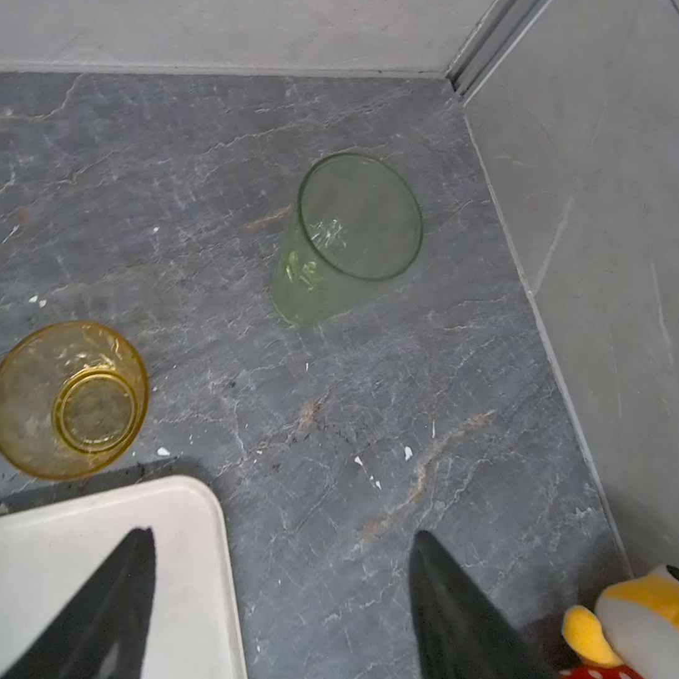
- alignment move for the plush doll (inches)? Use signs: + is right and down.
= (10.8, 10.3)
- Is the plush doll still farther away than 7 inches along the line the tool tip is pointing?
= no
